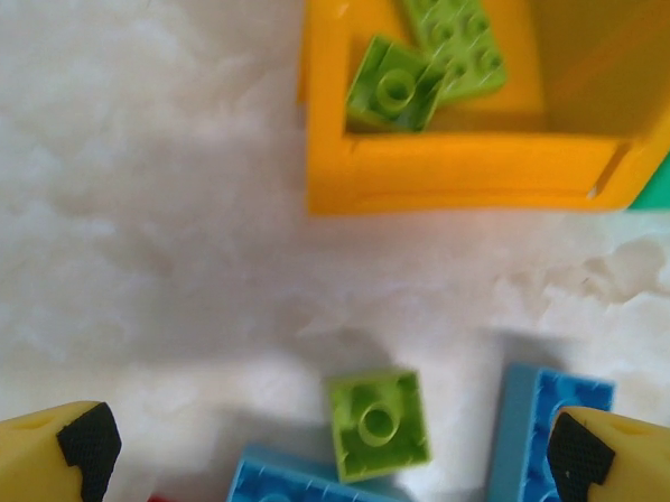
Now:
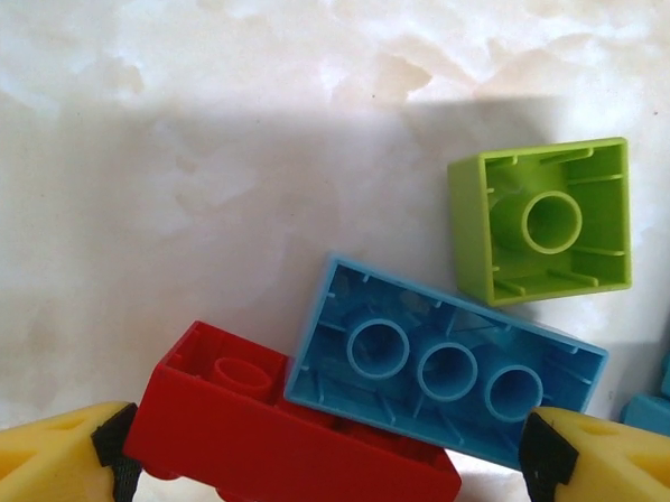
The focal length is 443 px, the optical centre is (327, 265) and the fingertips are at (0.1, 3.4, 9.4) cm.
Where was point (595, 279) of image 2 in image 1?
[407, 459]
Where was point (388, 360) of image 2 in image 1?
out of view
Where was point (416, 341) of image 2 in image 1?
out of view
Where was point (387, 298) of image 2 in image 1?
[276, 483]
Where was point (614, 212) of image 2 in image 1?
[415, 414]
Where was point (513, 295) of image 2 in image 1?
[357, 472]
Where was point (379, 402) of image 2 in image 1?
out of view
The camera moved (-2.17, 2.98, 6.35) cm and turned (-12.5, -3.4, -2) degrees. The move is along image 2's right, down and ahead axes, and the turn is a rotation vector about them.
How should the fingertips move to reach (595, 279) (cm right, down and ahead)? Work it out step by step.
Match in image 1: (407, 459)
Lens distortion: small
Without the rotation = (407, 459) rotated by (12.5, 3.4, 2) degrees = (423, 357)
Shift in x = 423 - 595 = -172 px
Pixels from centre = 423 - 327 = 96 px
Depth = (focal length * move right - pixels from centre * move ahead) / shift = (443 * (-2.17) - 96 * 6.35) / (-172) = (-961.31 - 609.6) / (-172) = -1570.91 / (-172) = 9.1 cm
Right of the camera = (x - centre x) * depth / focal length = (595 - 327) * 9.1 / 443 = 5.5 cm
Down from the camera = (y - centre y) * depth / focal length = (279 - 265) * 9.1 / 443 = 0.3 cm
From the fingertips = (right, down, depth) - fingertips = (5.5, 0.3, 9.1) - (0.1, 3.4, 9.4) = (5.4, -3.1, -0.3) cm
Between the fingers? no
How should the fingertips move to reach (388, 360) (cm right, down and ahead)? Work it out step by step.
Match in image 1: out of view, so can't triangulate
Estimated depth: about 9.6 cm
Right of the camera = (x - centre x) * depth / focal length = (388 - 327) * 9.6 / 443 = 1.3 cm
Down from the camera = (y - centre y) * depth / focal length = (360 - 265) * 9.6 / 443 = 2.1 cm
From the fingertips = (right, down, depth) - fingertips = (1.3, 2.1, 9.6) - (0.1, 3.4, 9.4) = (1.2, -1.3, 0.2) cm
Between the fingers? maybe
